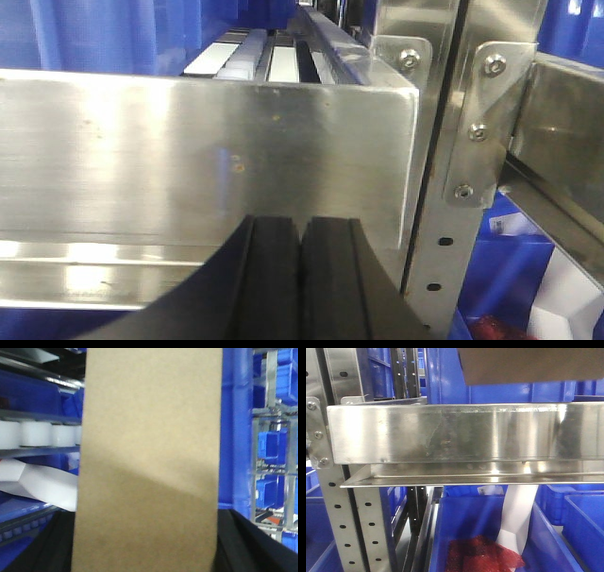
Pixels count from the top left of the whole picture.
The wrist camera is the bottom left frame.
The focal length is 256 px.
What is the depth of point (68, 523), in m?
0.099
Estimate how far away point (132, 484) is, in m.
0.092
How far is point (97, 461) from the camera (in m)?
0.094
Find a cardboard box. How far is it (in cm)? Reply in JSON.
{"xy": [149, 472], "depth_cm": 9.2}
